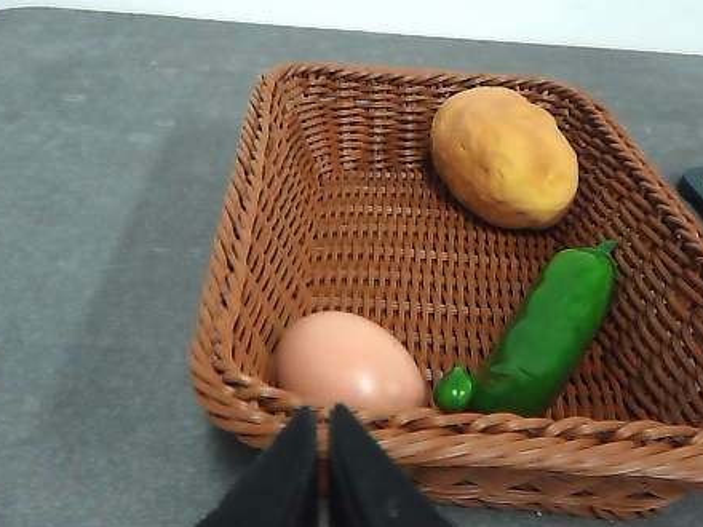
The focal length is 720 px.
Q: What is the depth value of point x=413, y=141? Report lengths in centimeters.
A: The depth is 43.4 centimeters.
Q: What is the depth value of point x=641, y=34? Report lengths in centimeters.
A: Around 71.7 centimeters.
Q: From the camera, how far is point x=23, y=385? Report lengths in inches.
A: It's 11.0 inches away.
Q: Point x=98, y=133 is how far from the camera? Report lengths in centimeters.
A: Estimated at 47.4 centimeters.
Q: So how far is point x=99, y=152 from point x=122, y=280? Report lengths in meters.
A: Approximately 0.143 meters.
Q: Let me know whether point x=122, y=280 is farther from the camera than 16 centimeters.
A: yes
